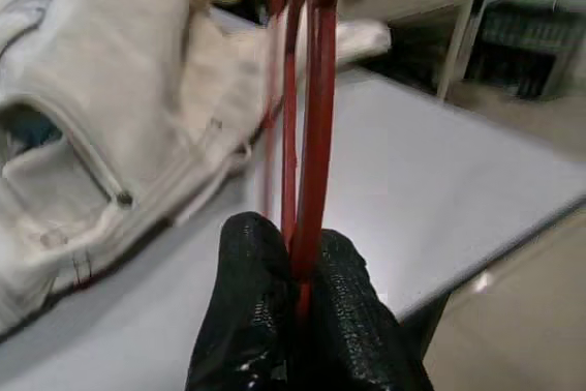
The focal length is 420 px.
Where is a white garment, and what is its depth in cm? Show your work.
Pixel: (153, 96)
Edge pixels: (3, 99), (158, 220)
Size in the image = sqrt((158 - 3)^2 + (220 - 99)^2) = 197 px
Actual size ≈ 12.1 cm
Distance from the camera = focal length * actual size / size in the image = 420 * 12.1 / 197 = 25.8 cm
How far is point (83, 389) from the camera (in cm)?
19.0
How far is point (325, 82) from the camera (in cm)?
6.0
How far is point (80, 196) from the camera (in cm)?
24.0
